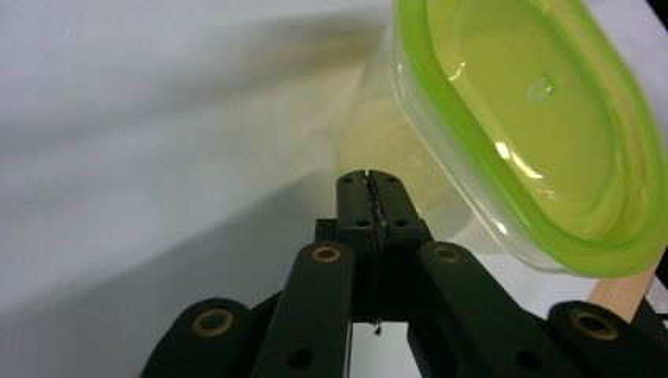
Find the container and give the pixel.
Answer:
(504, 142)

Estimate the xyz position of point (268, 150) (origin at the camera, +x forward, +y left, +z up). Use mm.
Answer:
(118, 22, 13)

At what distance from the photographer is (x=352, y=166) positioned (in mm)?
136

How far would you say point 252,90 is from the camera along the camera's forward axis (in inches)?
4.75

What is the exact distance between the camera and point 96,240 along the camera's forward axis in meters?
0.085

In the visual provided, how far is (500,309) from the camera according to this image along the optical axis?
0.057m

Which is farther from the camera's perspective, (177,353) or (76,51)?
(76,51)

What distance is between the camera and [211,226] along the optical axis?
0.100 m

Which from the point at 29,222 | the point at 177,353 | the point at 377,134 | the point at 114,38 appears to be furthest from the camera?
the point at 377,134

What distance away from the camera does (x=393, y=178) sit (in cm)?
10.4

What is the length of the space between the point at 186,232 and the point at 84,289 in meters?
0.026

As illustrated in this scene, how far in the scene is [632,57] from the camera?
0.313m

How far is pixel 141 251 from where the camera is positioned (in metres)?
0.089

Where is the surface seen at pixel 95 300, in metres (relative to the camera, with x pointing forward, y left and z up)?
(0.081, 0.057, -0.027)

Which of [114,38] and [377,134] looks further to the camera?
[377,134]

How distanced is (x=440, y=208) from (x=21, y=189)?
146 mm

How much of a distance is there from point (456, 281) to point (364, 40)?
131mm
